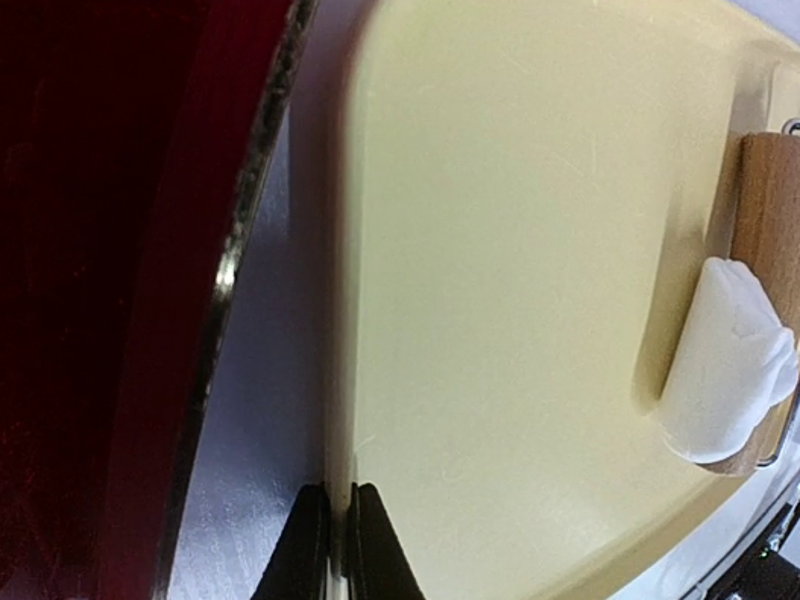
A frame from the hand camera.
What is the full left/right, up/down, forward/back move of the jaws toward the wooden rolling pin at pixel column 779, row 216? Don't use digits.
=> right by thirteen centimetres; up by four centimetres; forward by five centimetres
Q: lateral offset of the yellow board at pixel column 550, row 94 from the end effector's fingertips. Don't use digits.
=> right by four centimetres
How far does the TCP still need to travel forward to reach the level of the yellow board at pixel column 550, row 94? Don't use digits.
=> three centimetres
